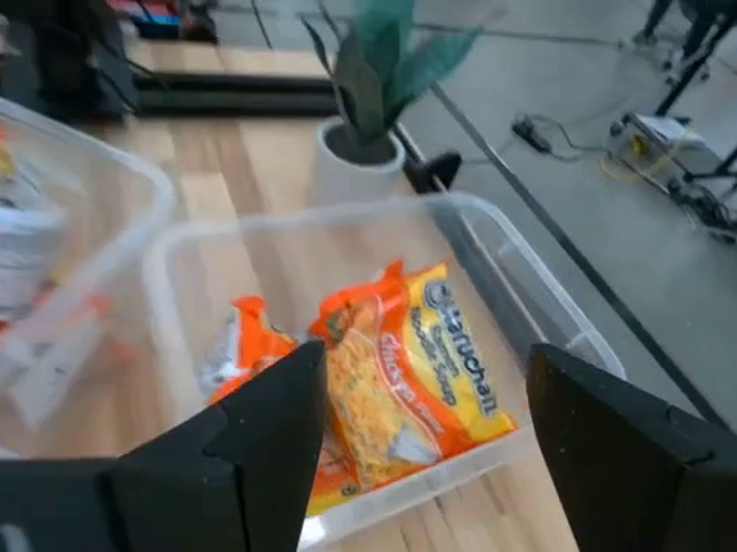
please estimate depth for the spot at (69, 413)
A rough figure will do.
Answer: roughly 0.3 m
Camera-to-packet at (406, 382) range? A rough figure will do.
Answer: roughly 0.3 m
Give the depth of the spot at (165, 298) relative to the camera. A rough figure will do.
Answer: roughly 0.3 m
how far the packet at (406, 382) from the spot at (69, 413)
A rough figure will do.
Answer: roughly 0.2 m
Give the depth of the spot at (596, 224) relative to the camera. A rough figure will do.
Answer: roughly 2.5 m
What's the front-to-back distance from the spot at (582, 437) to the spot at (541, 42), relative to the camera? A rough figure will do.
Answer: roughly 4.1 m
Give the 3D distance separating the spot at (596, 224) and the spot at (541, 42). A rough figure will do.
Answer: roughly 2.4 m
